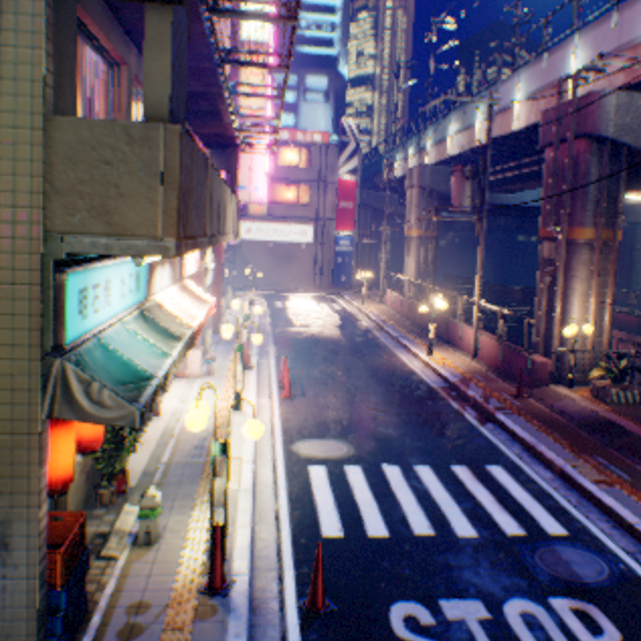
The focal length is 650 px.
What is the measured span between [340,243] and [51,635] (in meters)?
48.2

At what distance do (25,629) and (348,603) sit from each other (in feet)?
12.6

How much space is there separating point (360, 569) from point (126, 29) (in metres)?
8.44

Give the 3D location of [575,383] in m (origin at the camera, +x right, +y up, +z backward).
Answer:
(8.25, -1.99, -20.67)

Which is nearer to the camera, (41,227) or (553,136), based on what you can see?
(41,227)

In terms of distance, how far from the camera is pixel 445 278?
219 feet

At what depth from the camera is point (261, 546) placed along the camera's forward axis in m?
9.84

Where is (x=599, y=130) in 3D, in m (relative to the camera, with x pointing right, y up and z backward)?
(8.48, 5.78, -19.03)

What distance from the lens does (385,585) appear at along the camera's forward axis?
8.91 meters

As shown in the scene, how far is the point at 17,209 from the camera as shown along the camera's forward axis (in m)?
5.87

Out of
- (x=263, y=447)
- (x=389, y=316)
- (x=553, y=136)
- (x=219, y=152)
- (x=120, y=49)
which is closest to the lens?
(x=120, y=49)

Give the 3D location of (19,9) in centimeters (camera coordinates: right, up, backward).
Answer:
(-262, 273, -564)

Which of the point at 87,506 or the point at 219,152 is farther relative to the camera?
the point at 219,152

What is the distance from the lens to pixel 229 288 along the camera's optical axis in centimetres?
3684

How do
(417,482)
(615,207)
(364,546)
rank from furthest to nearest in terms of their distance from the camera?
(615,207), (417,482), (364,546)

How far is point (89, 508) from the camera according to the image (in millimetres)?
10533

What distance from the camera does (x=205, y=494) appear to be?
440 inches

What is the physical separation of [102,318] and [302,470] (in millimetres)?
6604

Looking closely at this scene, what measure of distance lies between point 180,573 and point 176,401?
863 cm

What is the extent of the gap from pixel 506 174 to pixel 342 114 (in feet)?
153

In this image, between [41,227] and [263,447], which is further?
[263,447]

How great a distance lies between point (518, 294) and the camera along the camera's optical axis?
156 ft

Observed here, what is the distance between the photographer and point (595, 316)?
2042cm
